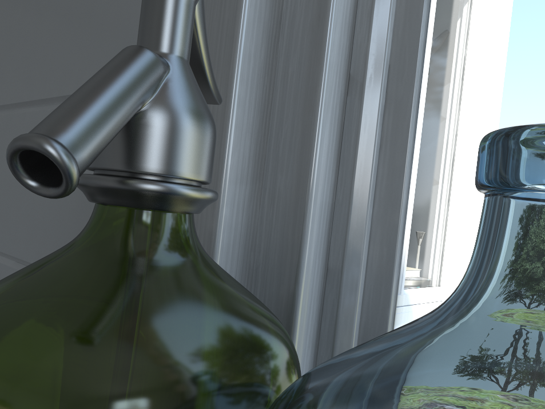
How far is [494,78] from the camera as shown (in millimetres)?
257

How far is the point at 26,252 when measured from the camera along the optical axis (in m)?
0.46

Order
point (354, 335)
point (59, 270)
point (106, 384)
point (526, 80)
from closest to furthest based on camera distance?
point (526, 80) → point (354, 335) → point (59, 270) → point (106, 384)

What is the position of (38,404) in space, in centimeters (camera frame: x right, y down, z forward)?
(-157, 134, 338)

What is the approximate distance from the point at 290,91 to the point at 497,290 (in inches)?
288

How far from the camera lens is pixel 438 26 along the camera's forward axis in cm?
28

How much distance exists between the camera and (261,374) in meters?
3.38

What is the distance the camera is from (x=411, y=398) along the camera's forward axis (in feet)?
21.9

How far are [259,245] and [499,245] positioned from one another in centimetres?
679

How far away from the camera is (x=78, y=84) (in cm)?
42

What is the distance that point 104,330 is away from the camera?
11.7ft

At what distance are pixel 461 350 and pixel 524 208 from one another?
2283mm

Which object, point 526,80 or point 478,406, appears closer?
point 526,80

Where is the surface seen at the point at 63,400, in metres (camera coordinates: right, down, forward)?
(-1.48, 1.39, 3.57)

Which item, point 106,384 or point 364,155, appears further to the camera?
point 106,384

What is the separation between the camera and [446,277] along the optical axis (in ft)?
0.87

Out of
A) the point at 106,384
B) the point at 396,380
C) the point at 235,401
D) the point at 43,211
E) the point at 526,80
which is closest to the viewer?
the point at 526,80

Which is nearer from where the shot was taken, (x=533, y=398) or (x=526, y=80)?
(x=526, y=80)

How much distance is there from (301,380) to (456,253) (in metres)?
1.80

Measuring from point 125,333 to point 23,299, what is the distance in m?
3.20

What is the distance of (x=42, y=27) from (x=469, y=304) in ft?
18.7

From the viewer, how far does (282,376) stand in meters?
2.73

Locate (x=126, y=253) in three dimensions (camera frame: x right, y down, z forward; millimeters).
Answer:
(-1022, 343, 3532)
